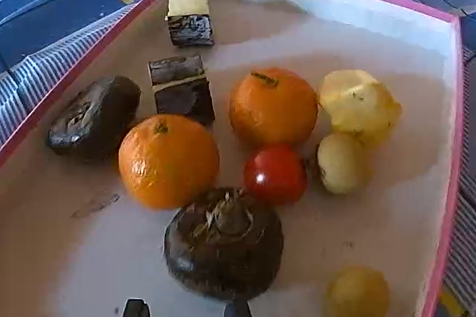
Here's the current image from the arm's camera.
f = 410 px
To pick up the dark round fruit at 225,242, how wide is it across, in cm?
about 4.3 cm
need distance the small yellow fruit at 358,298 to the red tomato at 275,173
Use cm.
about 5.8 cm
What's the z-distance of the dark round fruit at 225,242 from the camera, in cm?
about 14.1 cm
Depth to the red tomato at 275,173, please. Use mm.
about 156 mm
